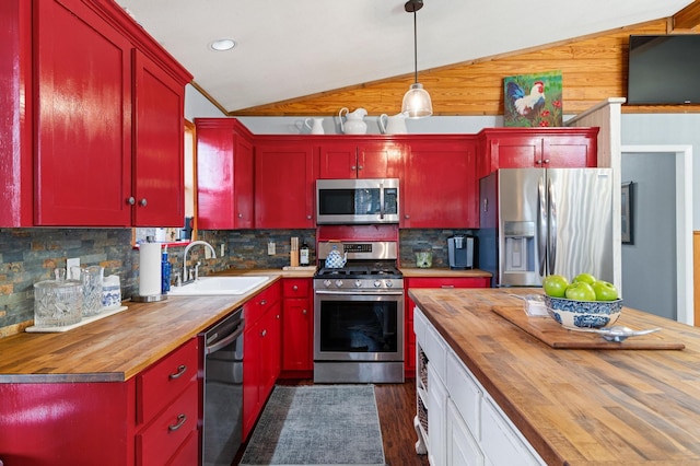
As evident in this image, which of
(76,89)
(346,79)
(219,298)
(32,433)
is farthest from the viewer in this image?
(346,79)

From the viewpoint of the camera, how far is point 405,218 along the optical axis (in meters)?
3.72

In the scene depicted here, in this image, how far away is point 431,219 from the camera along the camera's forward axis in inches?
147

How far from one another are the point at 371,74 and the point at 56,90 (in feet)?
9.88

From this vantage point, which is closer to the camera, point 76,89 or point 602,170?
point 76,89

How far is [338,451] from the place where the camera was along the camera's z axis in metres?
2.29

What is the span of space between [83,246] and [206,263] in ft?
5.00

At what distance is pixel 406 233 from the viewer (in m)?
3.99

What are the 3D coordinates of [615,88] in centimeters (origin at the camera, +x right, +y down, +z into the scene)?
(266, -145, 397)

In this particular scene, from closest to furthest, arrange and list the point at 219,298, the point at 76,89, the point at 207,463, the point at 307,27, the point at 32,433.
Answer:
1. the point at 32,433
2. the point at 76,89
3. the point at 207,463
4. the point at 219,298
5. the point at 307,27

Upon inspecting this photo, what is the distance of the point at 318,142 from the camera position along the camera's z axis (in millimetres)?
3699

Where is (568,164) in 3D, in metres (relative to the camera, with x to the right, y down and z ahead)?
(1.96, -0.61, 3.56)

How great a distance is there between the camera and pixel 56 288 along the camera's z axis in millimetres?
1486

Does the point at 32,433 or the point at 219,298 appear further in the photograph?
the point at 219,298

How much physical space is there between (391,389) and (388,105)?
2.69m

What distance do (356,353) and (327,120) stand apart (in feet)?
7.49

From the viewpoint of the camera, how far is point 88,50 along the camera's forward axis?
4.45 feet

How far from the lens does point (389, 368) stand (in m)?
3.29

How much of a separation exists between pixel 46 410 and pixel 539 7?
3.84 m

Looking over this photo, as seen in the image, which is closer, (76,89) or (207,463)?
(76,89)

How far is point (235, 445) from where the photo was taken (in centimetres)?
211

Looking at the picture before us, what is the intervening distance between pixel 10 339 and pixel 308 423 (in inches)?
70.1

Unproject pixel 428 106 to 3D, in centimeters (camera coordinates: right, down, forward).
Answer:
(49, -80, 251)
